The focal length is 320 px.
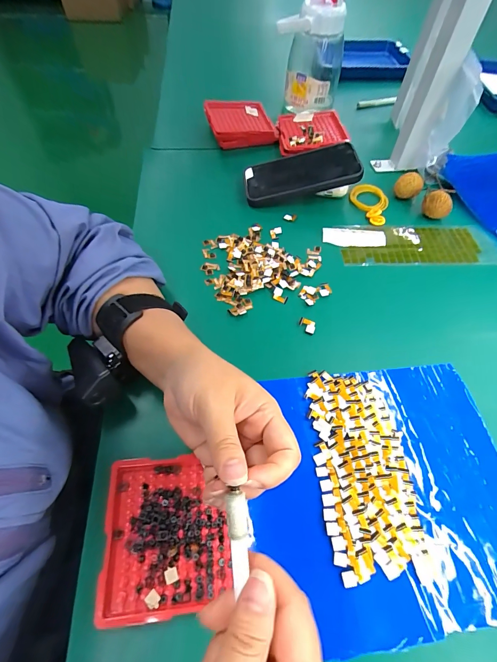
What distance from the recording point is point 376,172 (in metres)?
0.51

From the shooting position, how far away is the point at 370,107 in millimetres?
621

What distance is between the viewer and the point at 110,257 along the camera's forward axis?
288 mm

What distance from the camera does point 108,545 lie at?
8.90 inches

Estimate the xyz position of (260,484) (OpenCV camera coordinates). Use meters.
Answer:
(0.007, 0.085, 0.175)

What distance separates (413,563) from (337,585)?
0.191 feet

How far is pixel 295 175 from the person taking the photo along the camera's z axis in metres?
0.44

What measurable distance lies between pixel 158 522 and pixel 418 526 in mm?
197

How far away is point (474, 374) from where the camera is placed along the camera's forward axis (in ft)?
1.11

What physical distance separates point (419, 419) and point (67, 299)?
33.4 cm

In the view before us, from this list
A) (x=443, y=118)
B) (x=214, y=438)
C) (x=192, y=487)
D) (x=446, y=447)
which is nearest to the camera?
(x=214, y=438)

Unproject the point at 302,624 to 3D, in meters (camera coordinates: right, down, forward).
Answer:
(0.024, 0.132, 0.143)

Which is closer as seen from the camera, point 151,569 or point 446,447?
point 151,569

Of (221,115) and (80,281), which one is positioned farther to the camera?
(221,115)

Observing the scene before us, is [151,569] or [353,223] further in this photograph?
[353,223]

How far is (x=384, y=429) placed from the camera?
28.3cm

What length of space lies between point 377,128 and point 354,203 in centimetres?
22.5

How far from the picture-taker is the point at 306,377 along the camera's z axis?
0.31 metres

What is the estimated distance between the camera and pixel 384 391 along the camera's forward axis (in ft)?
1.00

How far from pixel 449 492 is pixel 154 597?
23.7cm

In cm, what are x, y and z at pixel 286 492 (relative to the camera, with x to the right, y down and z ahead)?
(3.1, 13.1, 25.7)

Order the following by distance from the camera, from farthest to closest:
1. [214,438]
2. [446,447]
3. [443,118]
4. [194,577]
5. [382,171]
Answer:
[382,171] → [443,118] → [446,447] → [194,577] → [214,438]

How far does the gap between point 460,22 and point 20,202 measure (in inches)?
19.05
